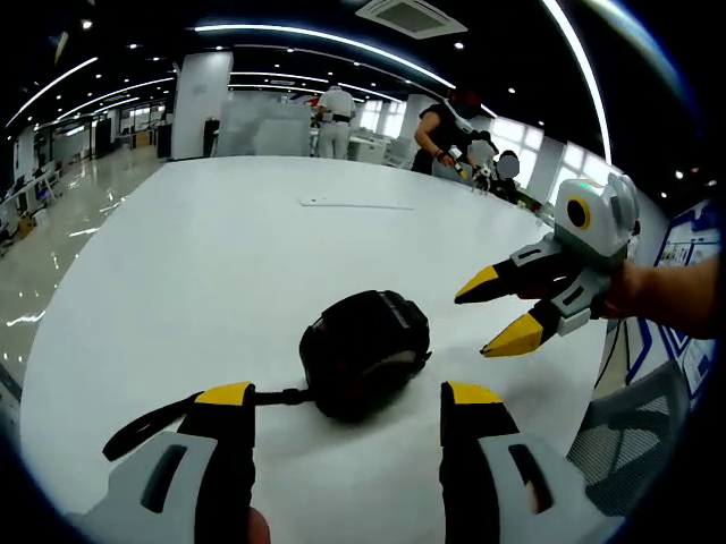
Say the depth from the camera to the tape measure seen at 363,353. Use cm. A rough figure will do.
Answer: 12 centimeters
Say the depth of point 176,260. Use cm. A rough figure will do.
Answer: 25 centimeters
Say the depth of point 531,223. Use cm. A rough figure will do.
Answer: 108 centimeters
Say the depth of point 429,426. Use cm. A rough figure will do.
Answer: 16 centimeters
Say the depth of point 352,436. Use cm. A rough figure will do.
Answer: 15 centimeters
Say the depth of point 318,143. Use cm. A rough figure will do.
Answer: 243 centimeters
